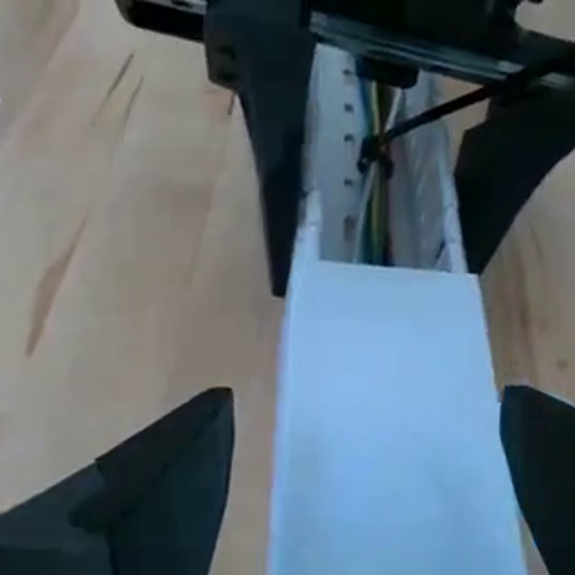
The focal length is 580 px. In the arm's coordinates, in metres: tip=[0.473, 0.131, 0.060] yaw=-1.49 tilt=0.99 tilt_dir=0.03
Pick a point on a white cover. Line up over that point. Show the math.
White cover: pixel (383, 469)
Where the gripper would land: (359, 458)
Offset right in the picture ≈ 0.005 m
Offset up in the picture ≈ -0.001 m
Picture right, in the arm's axes = (cos(yaw), sin(yaw)) = (cos(-1.49), sin(-1.49)) = (0.081, -0.997)
Picture up, in the arm's axes = (-sin(yaw), cos(yaw)) = (0.997, 0.081)
Move = offset right × picture right + offset up × picture up = 0.005 × (0.081, -0.997) + (-0.001) × (0.997, 0.081) = (-0.001, -0.005) m
New position = tip + move = (0.473, 0.131) + (-0.001, -0.005) = (0.472, 0.126) m
Distance to move = √((-0.001)² + (-0.005)²) = 0.005 m
Already lined up (within 0.02 m)? 0.005 < 0.02, so yes
